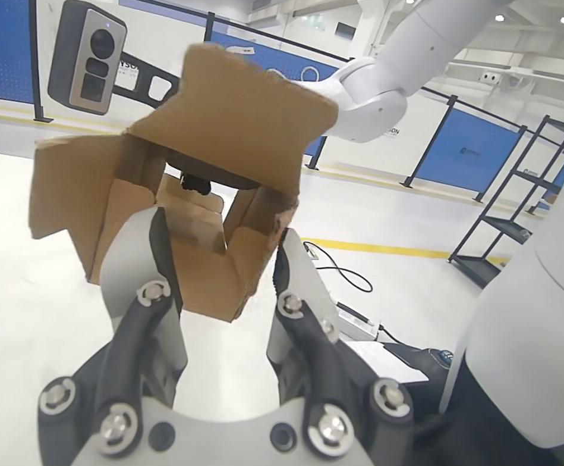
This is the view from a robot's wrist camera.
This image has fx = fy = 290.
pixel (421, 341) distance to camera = 145 centimeters.
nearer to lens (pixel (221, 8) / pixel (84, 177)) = Pixel (84, 177).
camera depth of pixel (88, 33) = 16 centimeters.
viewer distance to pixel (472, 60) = 514 centimeters.
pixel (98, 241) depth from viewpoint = 11 centimeters.
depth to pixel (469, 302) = 192 centimeters.
